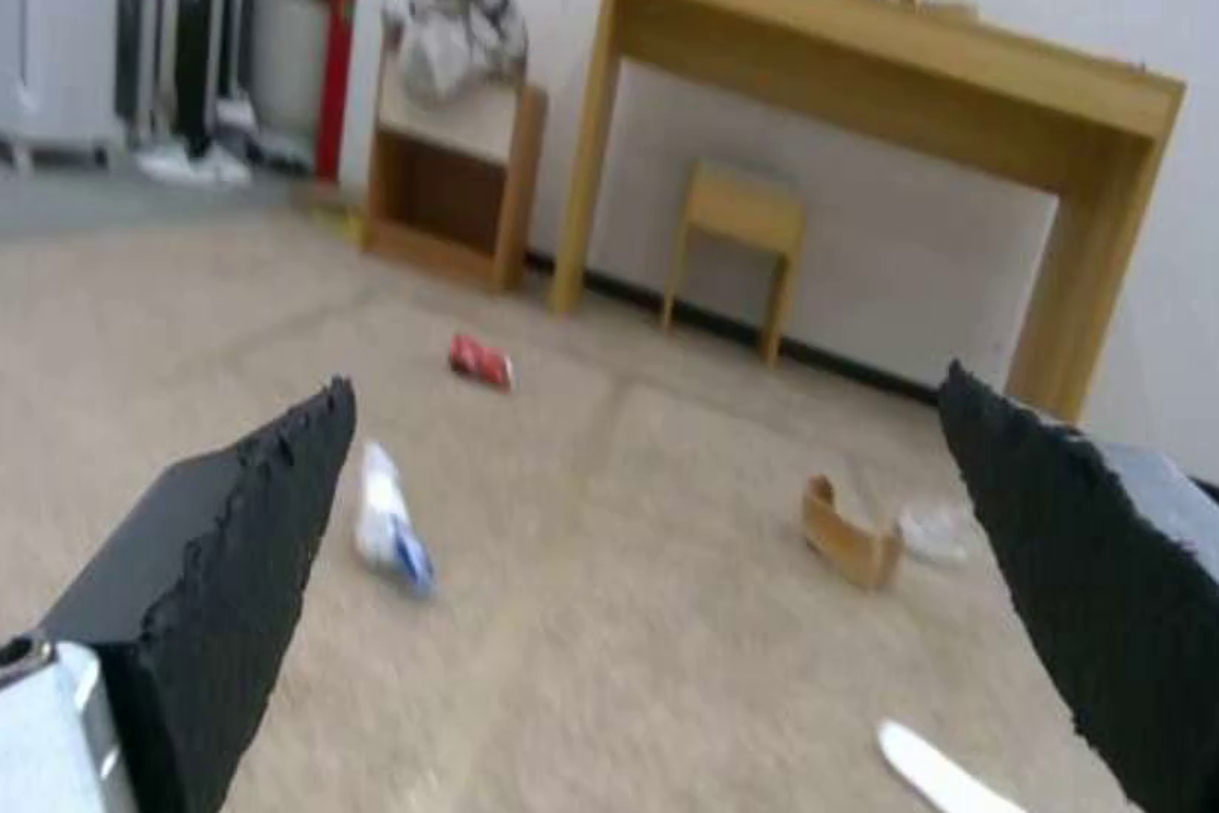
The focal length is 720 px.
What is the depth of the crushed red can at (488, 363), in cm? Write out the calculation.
True span: about 12.2 cm
Opposite edges: (450, 350), (511, 372)
Span in the image = sqrt((511 - 450)^2 + (372 - 350)^2) = 65 px
Depth = focal length * true span / span in the image = 720 * 12.2 / 65 = 135.1 cm
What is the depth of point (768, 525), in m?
1.191
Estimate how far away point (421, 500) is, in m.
0.972
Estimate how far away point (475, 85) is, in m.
1.857
